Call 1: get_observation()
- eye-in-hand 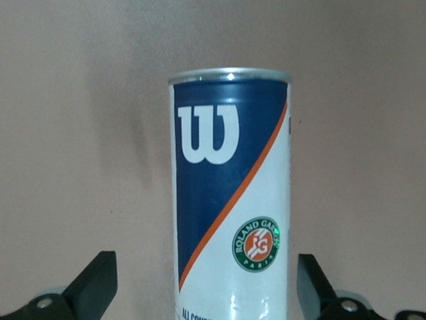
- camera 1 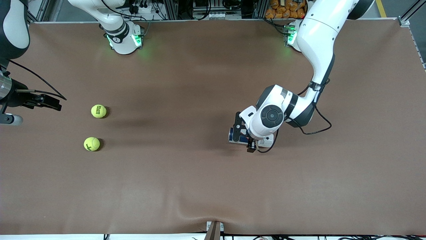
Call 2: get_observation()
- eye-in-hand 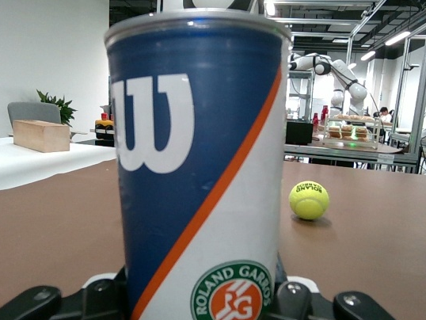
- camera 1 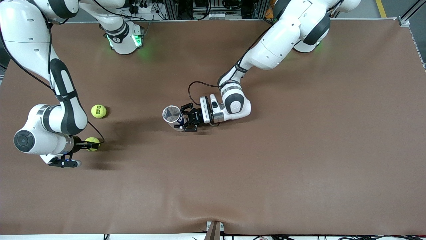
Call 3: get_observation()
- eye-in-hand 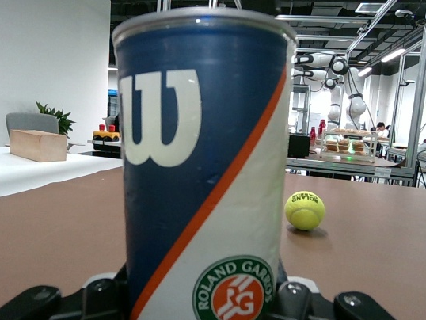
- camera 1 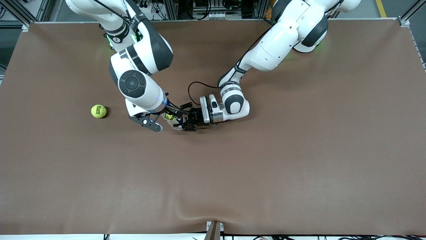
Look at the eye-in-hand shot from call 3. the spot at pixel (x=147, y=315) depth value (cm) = 10.8
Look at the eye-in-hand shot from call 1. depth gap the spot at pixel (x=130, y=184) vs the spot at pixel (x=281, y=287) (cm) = 5.5
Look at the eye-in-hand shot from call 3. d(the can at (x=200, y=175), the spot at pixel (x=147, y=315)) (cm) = 5.4
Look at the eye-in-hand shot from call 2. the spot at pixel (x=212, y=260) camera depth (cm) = 10.0
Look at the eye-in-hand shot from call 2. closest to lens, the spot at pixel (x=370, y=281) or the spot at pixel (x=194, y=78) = spot at pixel (x=194, y=78)
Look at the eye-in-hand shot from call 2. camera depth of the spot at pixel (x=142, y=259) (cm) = 10.7
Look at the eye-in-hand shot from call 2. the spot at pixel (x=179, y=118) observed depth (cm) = 9.2
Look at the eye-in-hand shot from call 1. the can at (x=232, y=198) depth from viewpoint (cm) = 15.9
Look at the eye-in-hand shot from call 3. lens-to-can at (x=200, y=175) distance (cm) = 9.5
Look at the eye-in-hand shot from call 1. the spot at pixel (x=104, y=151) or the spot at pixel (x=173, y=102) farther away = spot at pixel (x=104, y=151)
